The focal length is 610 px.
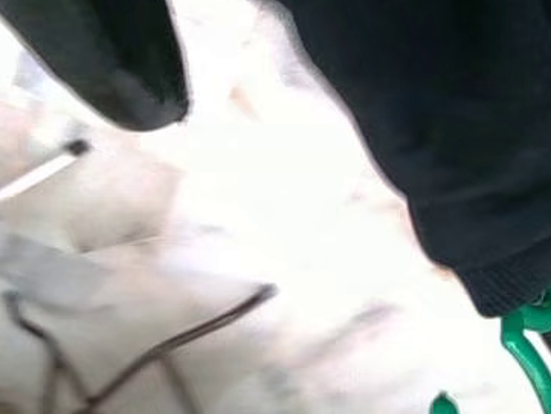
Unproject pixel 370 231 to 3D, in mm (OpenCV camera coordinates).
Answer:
(164, 42, 1050)

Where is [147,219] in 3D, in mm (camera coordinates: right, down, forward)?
(-228, 21, 1130)

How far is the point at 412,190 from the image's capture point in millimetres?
172

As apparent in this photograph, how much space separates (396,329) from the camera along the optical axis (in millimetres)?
1164

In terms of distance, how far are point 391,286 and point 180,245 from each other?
0.392 metres

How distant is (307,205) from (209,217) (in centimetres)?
17.9

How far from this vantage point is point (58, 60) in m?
0.074

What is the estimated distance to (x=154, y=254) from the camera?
117.3 cm

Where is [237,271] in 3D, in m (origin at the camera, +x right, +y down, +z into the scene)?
(-0.069, 0.118, 1.160)

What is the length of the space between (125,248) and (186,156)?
25.0cm

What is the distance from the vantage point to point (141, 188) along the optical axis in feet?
3.593

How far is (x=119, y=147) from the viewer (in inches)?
41.70

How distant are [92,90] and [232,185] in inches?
38.38

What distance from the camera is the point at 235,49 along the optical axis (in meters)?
0.922

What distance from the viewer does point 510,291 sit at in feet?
0.581

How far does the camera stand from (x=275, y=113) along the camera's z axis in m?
0.964

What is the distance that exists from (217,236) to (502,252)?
3.173 feet
